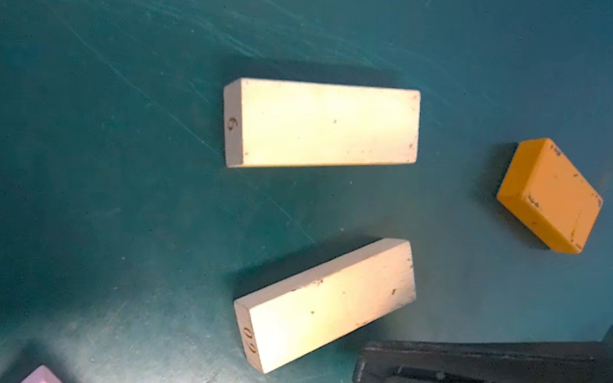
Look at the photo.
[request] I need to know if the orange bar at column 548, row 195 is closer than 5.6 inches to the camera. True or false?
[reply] False
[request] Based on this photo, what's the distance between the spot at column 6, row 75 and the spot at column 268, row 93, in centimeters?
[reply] 7.8 centimeters
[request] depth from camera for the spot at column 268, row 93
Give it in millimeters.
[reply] 147 millimeters
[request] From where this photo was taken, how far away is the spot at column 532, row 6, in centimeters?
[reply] 24.0 centimeters
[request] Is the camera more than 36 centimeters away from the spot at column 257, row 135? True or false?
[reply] False
